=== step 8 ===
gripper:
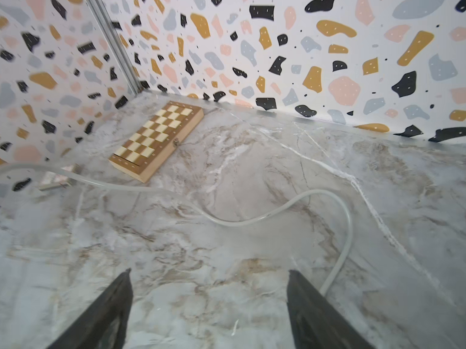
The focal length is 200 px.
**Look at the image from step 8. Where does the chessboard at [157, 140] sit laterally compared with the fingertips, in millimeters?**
134 millimeters left

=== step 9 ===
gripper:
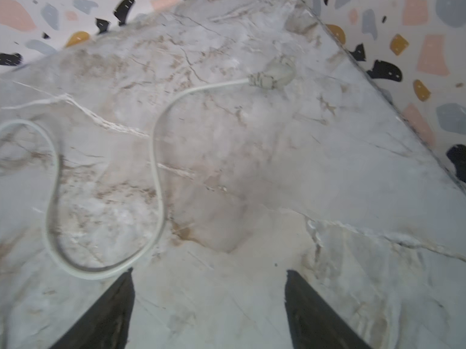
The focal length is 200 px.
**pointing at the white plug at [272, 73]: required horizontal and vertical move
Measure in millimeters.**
74 millimeters right; 72 millimeters up

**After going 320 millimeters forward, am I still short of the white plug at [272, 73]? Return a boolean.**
false

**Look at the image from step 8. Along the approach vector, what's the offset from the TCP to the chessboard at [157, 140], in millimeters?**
406 millimeters

